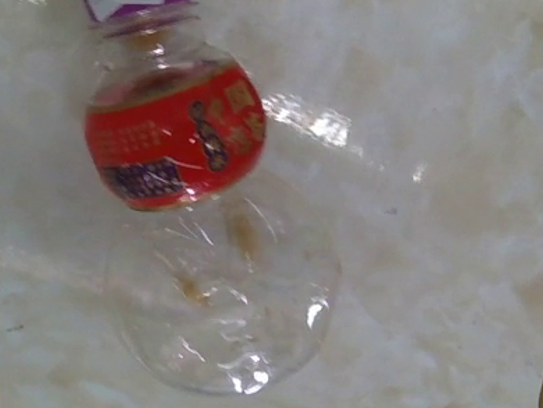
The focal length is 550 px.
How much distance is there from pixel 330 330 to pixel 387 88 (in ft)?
0.370

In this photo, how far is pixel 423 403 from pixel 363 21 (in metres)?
0.198

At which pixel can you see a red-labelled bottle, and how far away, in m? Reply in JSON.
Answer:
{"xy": [193, 242], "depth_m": 0.221}

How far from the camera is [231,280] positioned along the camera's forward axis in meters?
0.233

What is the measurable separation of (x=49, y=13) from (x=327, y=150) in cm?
11.6

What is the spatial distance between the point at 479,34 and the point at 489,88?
0.025m

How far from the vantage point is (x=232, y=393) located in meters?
0.249

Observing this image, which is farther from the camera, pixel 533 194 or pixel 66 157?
pixel 533 194

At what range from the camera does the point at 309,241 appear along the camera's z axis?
0.781ft

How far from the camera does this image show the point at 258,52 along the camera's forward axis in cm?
20.3

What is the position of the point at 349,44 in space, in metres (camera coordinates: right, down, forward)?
(0.031, -0.063, 0.213)

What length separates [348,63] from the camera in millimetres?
215

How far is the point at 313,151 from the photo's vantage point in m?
0.224

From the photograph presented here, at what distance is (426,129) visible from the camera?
0.236 m

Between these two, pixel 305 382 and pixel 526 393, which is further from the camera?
pixel 526 393

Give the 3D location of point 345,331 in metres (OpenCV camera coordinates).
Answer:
(0.035, 0.059, 0.261)

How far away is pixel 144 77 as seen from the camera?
15.3 cm
